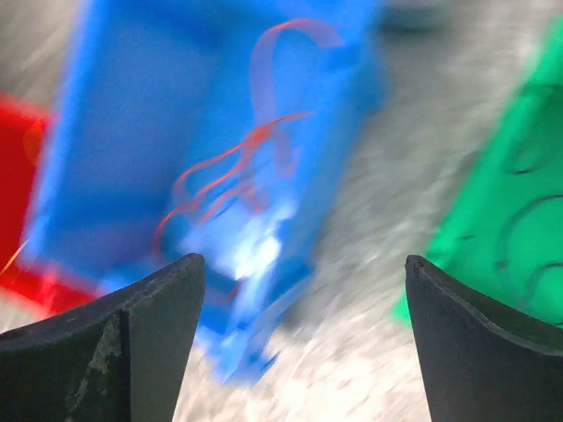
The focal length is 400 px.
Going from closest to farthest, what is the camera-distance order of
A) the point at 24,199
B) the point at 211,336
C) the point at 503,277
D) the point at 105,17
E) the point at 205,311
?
1. the point at 105,17
2. the point at 503,277
3. the point at 211,336
4. the point at 205,311
5. the point at 24,199

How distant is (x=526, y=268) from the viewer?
242mm

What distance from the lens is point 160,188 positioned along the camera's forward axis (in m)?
0.322

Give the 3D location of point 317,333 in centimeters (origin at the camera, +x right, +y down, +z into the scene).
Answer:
(2.8, 9.4, 30.5)

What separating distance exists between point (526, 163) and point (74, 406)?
0.847 feet

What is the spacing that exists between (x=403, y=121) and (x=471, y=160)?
5.2 centimetres

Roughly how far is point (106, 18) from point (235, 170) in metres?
0.130

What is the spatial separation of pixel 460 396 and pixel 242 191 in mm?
245

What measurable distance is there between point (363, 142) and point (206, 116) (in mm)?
127

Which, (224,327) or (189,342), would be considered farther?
(224,327)

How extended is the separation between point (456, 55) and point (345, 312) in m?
0.194

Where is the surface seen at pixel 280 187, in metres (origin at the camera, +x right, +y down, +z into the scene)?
(0.000, -0.018, 0.301)

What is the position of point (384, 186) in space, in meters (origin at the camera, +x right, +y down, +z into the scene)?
(0.072, -0.017, 0.276)

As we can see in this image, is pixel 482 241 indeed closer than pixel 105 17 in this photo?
No

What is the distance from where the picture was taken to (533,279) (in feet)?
0.790

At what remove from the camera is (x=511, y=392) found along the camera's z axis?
0.206ft

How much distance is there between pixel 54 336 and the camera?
7.6 centimetres

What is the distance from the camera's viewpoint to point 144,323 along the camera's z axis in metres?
0.101

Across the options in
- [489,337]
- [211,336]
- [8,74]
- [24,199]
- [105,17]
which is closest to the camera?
[489,337]

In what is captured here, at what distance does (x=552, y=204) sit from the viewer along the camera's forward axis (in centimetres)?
23.3

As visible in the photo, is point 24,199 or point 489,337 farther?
point 24,199

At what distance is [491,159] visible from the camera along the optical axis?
7.04 inches

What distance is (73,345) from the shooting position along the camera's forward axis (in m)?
0.074
